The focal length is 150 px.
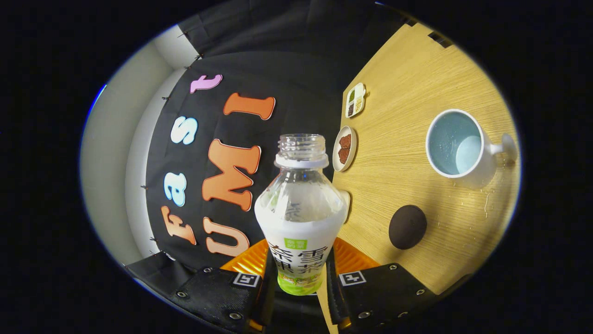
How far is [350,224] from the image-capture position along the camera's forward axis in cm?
47.4

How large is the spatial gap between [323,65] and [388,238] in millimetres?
1157

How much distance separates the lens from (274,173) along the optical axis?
28.71 inches

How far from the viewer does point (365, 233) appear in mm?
373

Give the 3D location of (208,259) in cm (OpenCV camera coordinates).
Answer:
(-58.6, 62.6, 67.7)

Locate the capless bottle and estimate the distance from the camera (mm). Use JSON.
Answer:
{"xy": [300, 218], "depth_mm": 76}

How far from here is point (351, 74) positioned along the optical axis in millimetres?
800

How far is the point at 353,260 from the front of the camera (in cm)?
9.0

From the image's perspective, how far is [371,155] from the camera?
0.444 m

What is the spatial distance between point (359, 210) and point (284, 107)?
0.690 metres

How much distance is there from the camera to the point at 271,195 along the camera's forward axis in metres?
0.085

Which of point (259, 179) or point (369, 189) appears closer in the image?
point (369, 189)

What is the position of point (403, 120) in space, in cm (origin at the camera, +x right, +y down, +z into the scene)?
(26.1, -15.3, 29.9)

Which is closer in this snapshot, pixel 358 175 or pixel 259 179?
pixel 358 175

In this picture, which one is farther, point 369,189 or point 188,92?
point 188,92

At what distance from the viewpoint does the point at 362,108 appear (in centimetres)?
53.4

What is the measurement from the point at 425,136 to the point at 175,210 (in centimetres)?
119.3
